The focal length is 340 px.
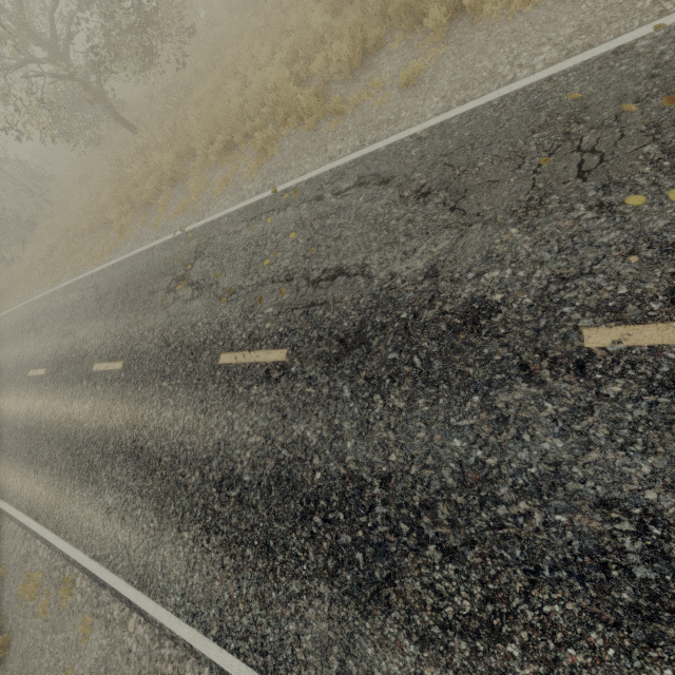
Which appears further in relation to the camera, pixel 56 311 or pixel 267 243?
pixel 56 311

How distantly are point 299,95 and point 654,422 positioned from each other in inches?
316

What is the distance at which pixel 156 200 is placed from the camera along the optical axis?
36.4ft

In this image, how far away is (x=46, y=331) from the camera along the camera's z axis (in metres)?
11.8

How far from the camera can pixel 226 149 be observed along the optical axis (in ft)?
30.1

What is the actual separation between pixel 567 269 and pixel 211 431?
5040 millimetres

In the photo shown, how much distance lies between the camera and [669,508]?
2318mm

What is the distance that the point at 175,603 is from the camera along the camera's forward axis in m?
4.54

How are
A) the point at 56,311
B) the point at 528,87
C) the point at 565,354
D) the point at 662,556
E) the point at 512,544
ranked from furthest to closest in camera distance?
the point at 56,311 → the point at 528,87 → the point at 565,354 → the point at 512,544 → the point at 662,556

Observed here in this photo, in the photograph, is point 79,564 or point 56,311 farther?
point 56,311

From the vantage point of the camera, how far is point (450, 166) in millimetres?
4496

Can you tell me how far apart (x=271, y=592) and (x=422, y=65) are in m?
8.14

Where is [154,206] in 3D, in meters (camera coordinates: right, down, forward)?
(-5.99, -4.29, 11.04)

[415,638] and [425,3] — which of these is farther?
[425,3]

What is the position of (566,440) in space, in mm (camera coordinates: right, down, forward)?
(1872, 839, 2754)

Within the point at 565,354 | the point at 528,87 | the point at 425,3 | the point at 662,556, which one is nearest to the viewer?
the point at 662,556

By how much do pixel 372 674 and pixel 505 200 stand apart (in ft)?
16.0

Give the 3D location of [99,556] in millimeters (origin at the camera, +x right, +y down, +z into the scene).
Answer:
(-4107, 3779, 5828)

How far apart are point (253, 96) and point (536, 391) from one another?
1041 centimetres

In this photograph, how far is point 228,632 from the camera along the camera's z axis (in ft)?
13.0

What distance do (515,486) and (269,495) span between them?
9.22 feet

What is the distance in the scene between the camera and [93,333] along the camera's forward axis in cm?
930

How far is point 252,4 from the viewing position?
40.3 feet
